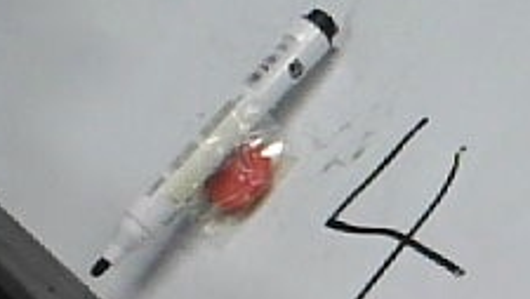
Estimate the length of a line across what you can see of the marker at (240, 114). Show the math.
Real size ≈ 13.0 cm
Edges: (92, 273), (331, 17)
Size in the image = sqrt((331 - 92)^2 + (273 - 17)^2) = 350 px
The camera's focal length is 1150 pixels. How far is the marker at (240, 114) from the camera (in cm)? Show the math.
Depth = focal length * real size / size in the image = 1150 * 13.0 / 350 = 42.7 cm
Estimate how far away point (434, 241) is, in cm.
37.4
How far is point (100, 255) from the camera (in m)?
0.460
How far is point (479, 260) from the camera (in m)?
0.361
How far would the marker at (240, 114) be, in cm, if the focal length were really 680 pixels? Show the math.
Depth = focal length * real size / size in the image = 680 * 13.0 / 350 = 25.3 cm
